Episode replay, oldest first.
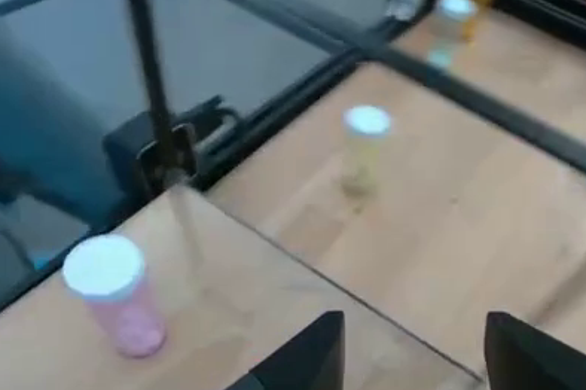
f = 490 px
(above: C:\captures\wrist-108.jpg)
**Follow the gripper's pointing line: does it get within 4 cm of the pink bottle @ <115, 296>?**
no

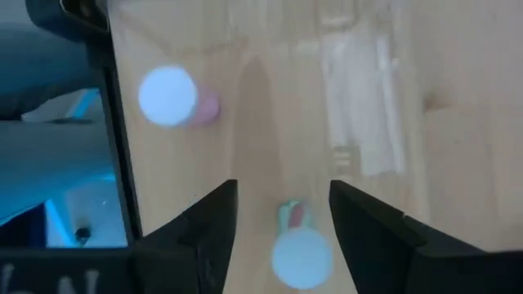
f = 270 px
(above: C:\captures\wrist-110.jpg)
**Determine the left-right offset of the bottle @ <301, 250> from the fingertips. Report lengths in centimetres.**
right 0.7 cm

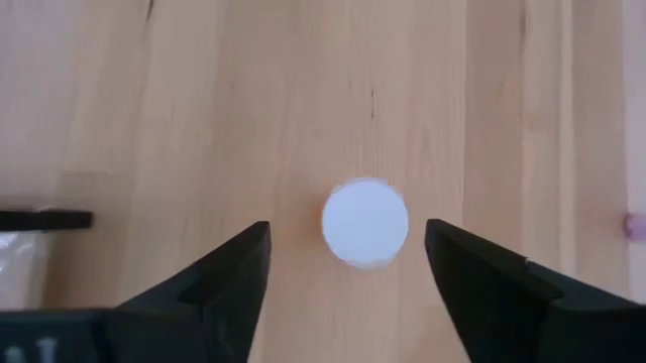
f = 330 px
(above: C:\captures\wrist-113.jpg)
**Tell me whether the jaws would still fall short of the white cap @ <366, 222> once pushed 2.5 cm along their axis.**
yes

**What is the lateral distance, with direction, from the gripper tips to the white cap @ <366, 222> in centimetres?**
right 1.2 cm

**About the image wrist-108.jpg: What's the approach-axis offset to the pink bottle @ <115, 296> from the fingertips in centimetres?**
6.0 cm

